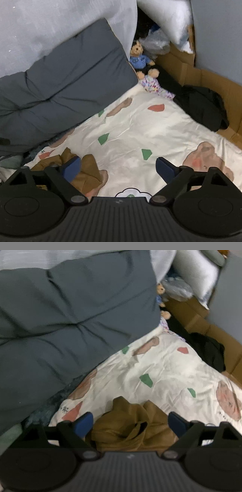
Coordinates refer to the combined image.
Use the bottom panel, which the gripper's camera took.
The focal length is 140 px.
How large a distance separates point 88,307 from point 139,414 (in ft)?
1.193

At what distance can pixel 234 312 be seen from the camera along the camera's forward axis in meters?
0.582

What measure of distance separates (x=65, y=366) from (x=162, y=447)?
367 millimetres

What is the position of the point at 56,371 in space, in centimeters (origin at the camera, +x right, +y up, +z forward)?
(-19.1, 0.2, 37.7)

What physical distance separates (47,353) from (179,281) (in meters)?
0.820

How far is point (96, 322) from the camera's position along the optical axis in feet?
1.418

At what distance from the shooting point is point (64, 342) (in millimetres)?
376

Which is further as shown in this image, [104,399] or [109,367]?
[109,367]

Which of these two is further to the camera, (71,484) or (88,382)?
(88,382)

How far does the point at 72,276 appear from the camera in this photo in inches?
12.36

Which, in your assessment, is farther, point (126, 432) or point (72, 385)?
point (72, 385)

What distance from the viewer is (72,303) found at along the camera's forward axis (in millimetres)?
342

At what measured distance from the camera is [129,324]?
533mm

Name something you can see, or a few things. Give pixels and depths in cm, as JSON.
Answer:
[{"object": "crumpled brown garment", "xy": [129, 423], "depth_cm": 34.2}]

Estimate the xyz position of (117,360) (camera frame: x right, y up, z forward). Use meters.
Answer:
(-0.014, 0.045, 0.612)

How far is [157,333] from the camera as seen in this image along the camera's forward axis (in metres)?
0.696

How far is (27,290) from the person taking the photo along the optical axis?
241 mm

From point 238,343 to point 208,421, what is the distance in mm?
562
